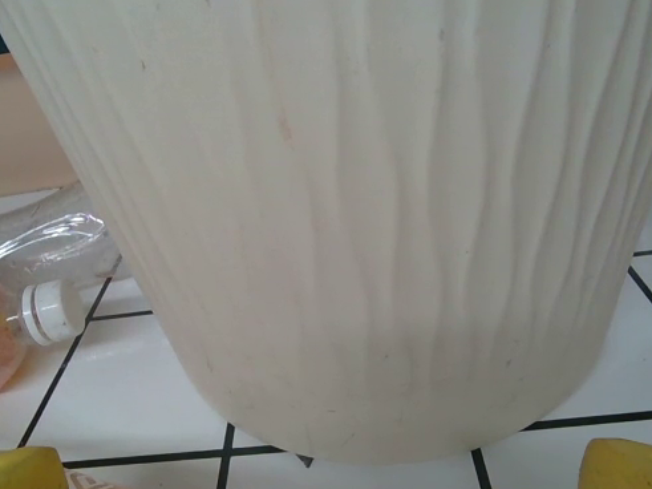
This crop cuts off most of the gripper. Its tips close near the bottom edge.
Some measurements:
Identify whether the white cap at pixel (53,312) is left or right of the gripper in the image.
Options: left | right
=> left
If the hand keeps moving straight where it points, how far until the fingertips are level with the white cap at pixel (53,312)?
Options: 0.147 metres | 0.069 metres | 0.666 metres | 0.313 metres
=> 0.147 metres
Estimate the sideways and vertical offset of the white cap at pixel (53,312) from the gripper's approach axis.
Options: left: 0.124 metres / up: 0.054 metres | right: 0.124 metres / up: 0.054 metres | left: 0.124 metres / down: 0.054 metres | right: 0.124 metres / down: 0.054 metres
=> left: 0.124 metres / down: 0.054 metres
